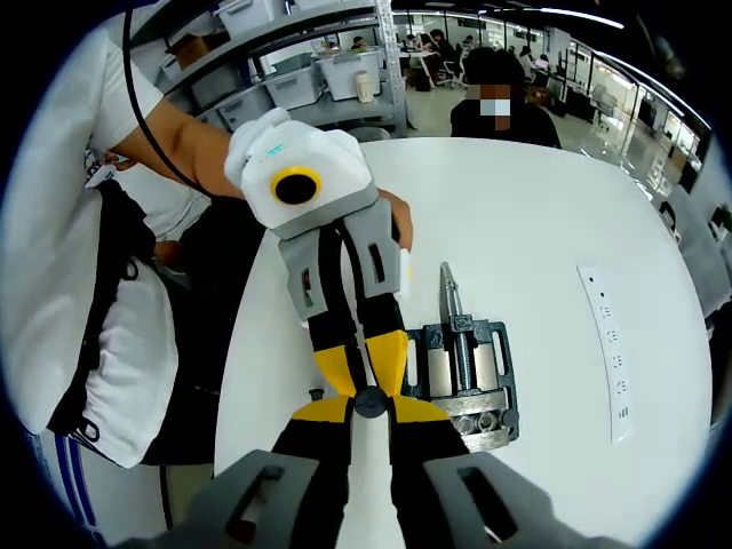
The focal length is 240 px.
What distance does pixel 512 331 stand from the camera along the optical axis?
271 mm

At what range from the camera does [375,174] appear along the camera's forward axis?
1.599 ft

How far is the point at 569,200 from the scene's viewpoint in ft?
1.235

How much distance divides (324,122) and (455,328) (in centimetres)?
106.4

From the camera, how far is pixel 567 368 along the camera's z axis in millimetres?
225

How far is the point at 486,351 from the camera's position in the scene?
0.242 m

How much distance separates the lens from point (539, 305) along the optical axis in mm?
280

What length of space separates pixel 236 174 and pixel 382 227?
103 mm

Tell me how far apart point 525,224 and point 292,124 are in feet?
1.320

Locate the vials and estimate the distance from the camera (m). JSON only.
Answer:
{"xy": [486, 421], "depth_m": 0.183}

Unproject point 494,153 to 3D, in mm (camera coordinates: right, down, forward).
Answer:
(314, -325, 488)

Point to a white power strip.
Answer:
(612,350)

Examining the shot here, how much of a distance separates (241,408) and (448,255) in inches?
14.68

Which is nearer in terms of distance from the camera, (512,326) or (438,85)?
(512,326)

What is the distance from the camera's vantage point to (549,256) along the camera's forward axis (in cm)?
31.6

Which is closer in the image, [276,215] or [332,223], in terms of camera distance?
[276,215]

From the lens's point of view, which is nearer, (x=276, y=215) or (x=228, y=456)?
(x=276, y=215)

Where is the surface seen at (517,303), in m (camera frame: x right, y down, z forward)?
(0.203, 0.029, 0.288)

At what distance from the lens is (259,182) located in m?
0.110
